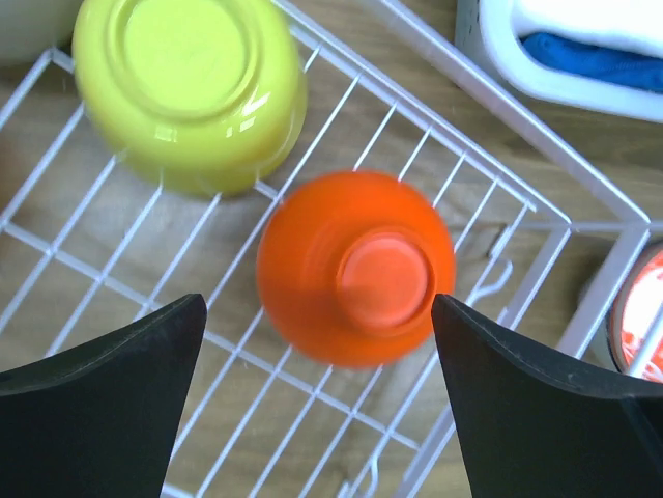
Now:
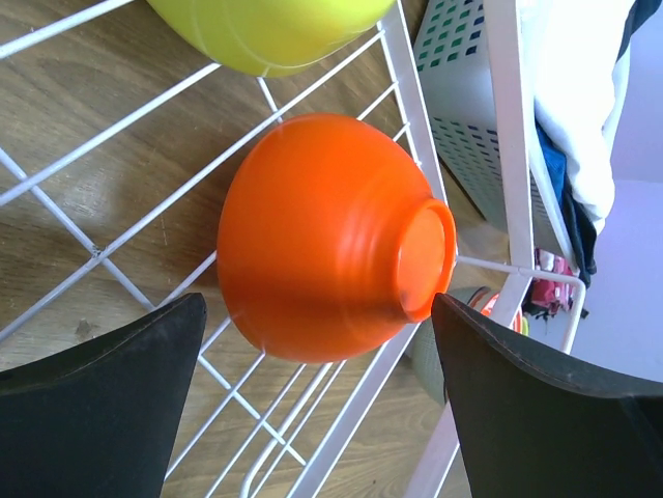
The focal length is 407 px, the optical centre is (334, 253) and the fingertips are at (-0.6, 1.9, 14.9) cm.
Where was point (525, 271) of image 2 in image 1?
[637, 224]
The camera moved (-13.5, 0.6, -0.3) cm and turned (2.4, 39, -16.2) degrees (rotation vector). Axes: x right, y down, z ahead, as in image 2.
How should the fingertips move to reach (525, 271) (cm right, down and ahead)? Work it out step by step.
Match in image 1: (637, 224)
Lens distortion: small
Without the rotation = (637, 224) rotated by (-2.4, -39, 16.2) degrees = (315, 279)
Parallax in x = 315 − 525 = -210 px
Pixels from centre = 315 − 334 = -19 px
Depth = (focal length × move right − pixels from centre × move ahead) / parallax = (407 × (-13.5) − (-19) × (-0.3)) / (-210) = (-5494.5 − 5.7) / (-210) = -5500.2 / (-210) = 26.2 cm
Right of the camera = (x − centre x) × depth / focal length = (525 − 334) × 26.2 / 407 = 12.3 cm
Down from the camera = (y − centre y) × depth / focal length = (271 − 253) × 26.2 / 407 = 1.2 cm
Offset = (right, down, depth) − fingertips = (12.3, 1.2, 26.2) − (-0.6, 1.9, 14.9) = (12.9, -0.7, 11.3) cm
Is that point where the fingertips would close? no
